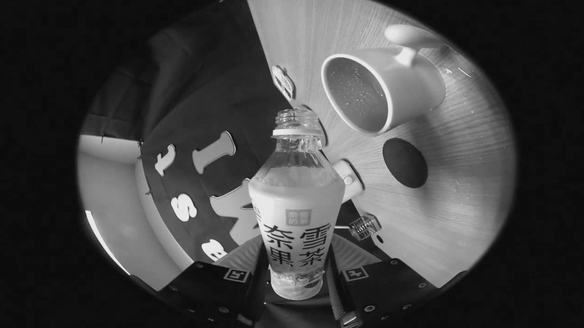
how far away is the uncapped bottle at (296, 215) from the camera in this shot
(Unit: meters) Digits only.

0.073

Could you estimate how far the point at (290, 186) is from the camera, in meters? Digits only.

0.074

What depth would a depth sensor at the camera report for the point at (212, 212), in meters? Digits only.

0.713

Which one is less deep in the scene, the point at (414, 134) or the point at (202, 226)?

point at (414, 134)

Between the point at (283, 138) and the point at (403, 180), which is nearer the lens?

point at (283, 138)

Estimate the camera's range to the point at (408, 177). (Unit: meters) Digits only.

0.195

